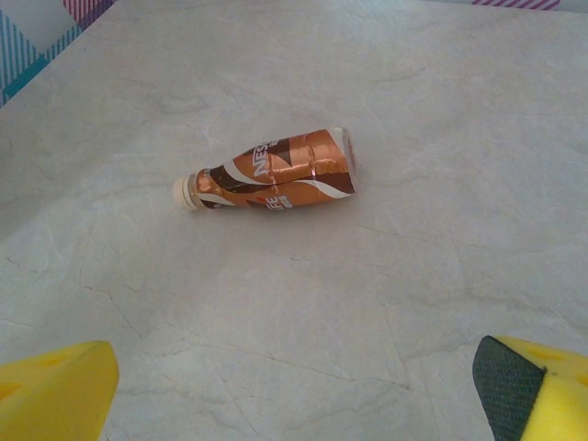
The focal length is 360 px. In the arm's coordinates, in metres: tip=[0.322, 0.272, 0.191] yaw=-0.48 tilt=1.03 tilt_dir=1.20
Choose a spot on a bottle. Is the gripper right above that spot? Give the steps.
Bottle: pixel (307, 169)
Spot straight below the gripper: (342, 411)
Error right in the image ≈ -0.008 m
Error up in the image ≈ 0.161 m
Image right, in the arm's axes = (cos(yaw), sin(yaw)) = (cos(-0.48), sin(-0.48)) = (0.887, -0.462)
Image up, in the arm's axes = (-sin(yaw), cos(yaw)) = (0.462, 0.887)
Move = error right × image right + error up × image up = -0.008 × (0.887, -0.462) + 0.161 × (0.462, 0.887) = (0.067, 0.147) m
Target = tip + move = (0.322, 0.272) + (0.067, 0.147) = (0.389, 0.419) m
Distance to move = √(0.067² + 0.147²) = 0.162 m
Lined up (within 0.02 m)? 0.162 ≥ 0.02, so no
